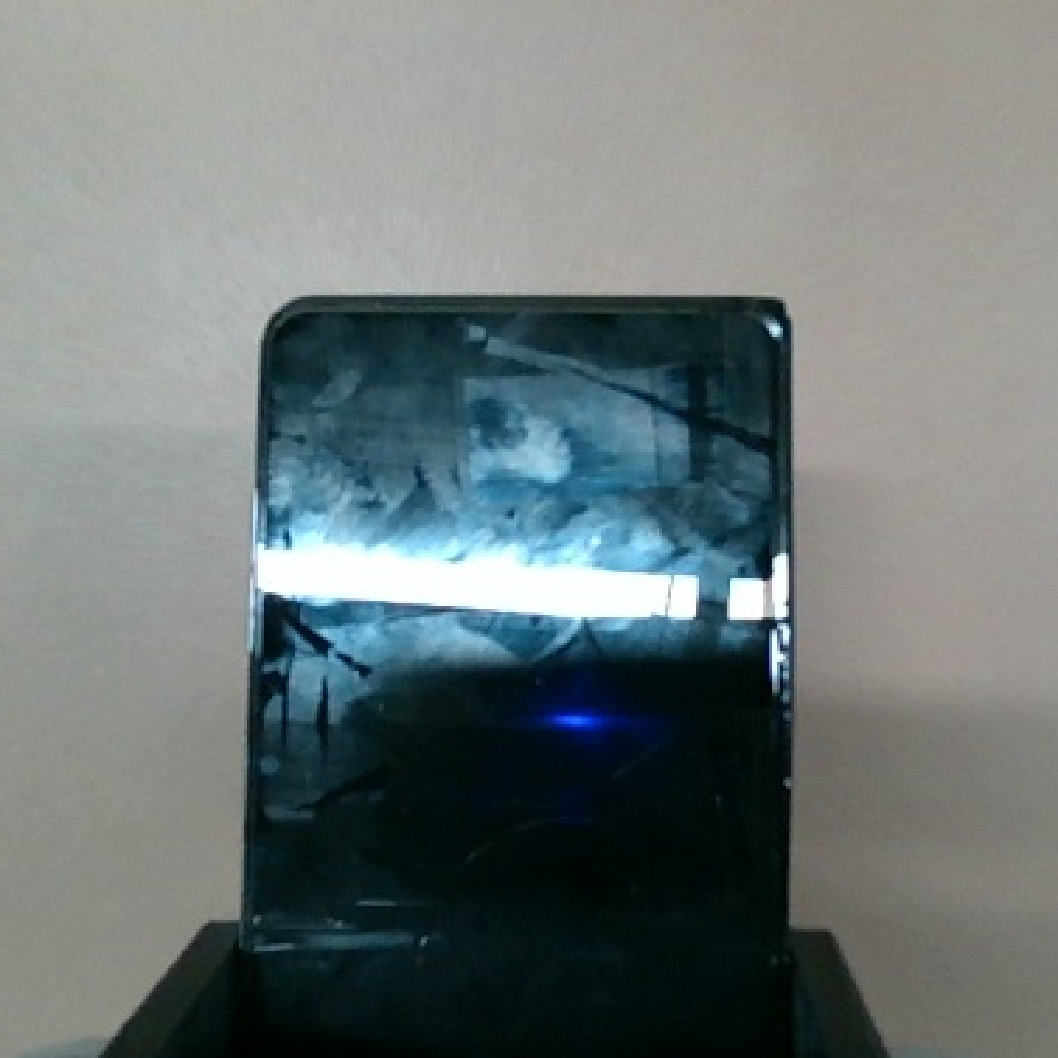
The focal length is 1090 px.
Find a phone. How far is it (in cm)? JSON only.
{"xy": [520, 635], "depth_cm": 14.4}
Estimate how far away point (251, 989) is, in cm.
14.1
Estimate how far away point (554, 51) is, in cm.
23.2
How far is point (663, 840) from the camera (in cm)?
14.2
